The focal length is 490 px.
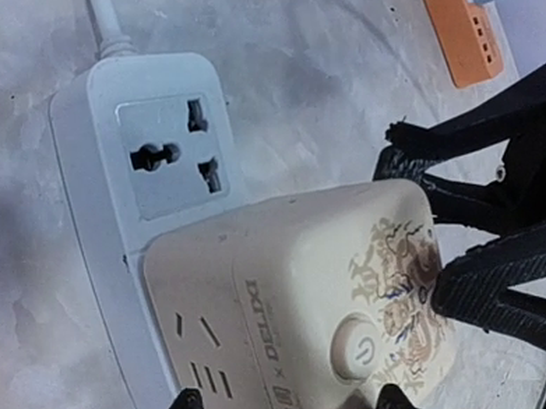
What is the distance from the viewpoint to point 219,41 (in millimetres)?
201

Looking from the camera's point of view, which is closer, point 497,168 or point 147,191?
point 147,191

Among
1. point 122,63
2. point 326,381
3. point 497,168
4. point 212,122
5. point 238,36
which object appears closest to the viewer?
point 326,381

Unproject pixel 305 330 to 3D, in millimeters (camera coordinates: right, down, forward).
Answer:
(6, 24, 91)

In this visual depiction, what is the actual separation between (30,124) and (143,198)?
0.155 feet

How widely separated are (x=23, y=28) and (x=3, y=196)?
5.6 cm

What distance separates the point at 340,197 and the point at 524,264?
45 millimetres

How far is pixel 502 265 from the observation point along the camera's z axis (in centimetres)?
9.7

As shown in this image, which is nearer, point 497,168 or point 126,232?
point 126,232

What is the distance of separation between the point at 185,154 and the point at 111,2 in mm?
71

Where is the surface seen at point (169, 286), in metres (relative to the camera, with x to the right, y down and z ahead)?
(-0.025, 0.020, 0.119)

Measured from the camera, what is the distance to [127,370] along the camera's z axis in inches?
6.07

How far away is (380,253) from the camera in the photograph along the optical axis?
106 mm

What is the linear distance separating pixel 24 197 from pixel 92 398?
0.069 m

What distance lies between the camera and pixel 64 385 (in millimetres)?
142

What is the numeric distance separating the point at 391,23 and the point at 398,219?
0.766ft

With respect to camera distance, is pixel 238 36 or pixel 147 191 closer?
pixel 147 191

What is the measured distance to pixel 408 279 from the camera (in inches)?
4.39

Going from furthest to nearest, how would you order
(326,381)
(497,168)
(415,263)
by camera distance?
(497,168) > (415,263) > (326,381)

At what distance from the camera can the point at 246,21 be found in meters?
0.213

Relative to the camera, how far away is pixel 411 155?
0.138m

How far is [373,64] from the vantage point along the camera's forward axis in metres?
0.281

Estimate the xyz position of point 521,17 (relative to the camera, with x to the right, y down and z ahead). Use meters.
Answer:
(0.305, -0.224, 0.520)
